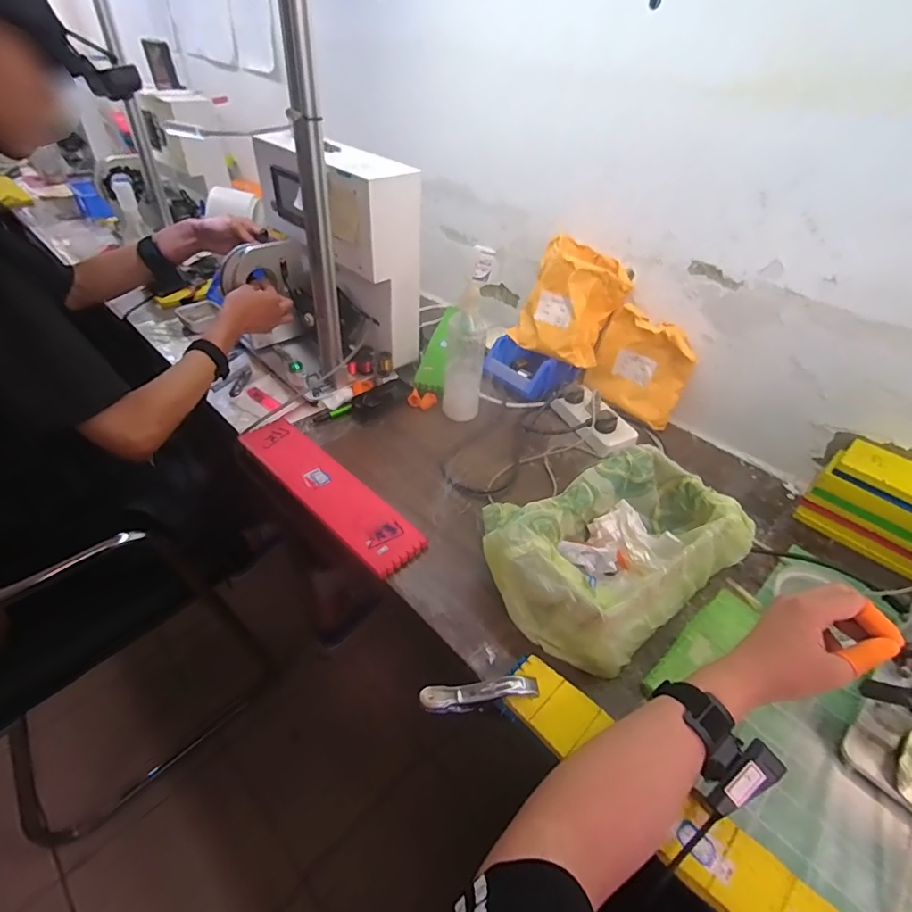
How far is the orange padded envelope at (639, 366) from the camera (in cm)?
85.4
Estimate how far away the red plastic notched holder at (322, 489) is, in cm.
70.8
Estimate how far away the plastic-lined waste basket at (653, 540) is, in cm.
59.4
